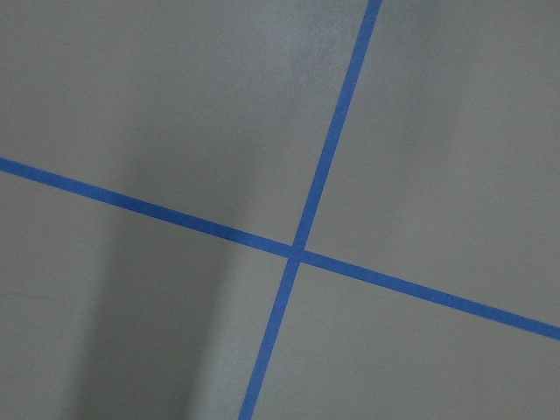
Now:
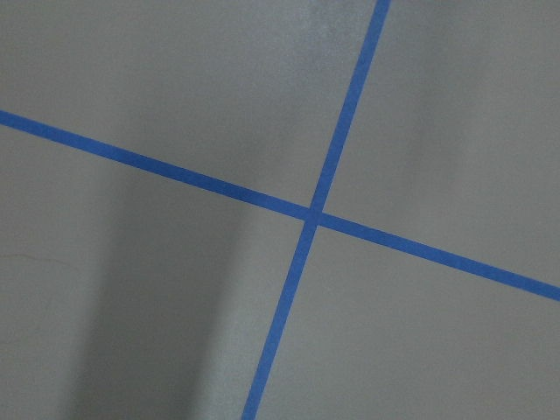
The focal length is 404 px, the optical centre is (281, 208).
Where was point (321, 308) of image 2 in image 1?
[304, 341]
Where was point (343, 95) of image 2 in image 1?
[323, 140]
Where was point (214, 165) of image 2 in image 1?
[202, 207]
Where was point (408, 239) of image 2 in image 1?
[386, 274]
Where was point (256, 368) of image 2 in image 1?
[243, 399]
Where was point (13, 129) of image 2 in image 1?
[11, 174]
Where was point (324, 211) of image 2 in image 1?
[306, 249]
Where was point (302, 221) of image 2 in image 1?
[285, 259]
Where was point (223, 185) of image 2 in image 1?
[210, 225]
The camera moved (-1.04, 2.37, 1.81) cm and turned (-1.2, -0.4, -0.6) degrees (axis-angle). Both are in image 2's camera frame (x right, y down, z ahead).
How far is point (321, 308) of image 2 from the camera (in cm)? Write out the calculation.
In image 1: (304, 341)
Lens distortion: small
Without the rotation = (304, 341) rotated by (1.2, 0.4, 0.6) degrees = (305, 332)
Disparity in y = 332 − 308 = 24 px
Pixels from centre = 332 − 208 = 124 px
Depth = (focal length × move down − pixels from centre × move ahead) ÷ disparity = (404 × 2.37 − 124 × 1.81) ÷ 24 = (957.48 − 224.44) ÷ 24 = 733.04 ÷ 24 = 30.5 cm
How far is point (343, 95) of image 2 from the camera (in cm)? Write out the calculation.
In image 1: (323, 140)
Lens distortion: small
Without the rotation = (323, 140) rotated by (1.2, 0.4, 0.6) degrees = (327, 132)
Disparity in y = 132 − 95 = 37 px
Pixels from centre = 132 − 208 = -76 px
Depth = (focal length × move down − pixels from centre × move ahead) ÷ disparity = (404 × 2.37 − (-76) × 1.81) ÷ 37 = (957.48 − (-137.56)) ÷ 37 = 1095.04 ÷ 37 = 29.6 cm
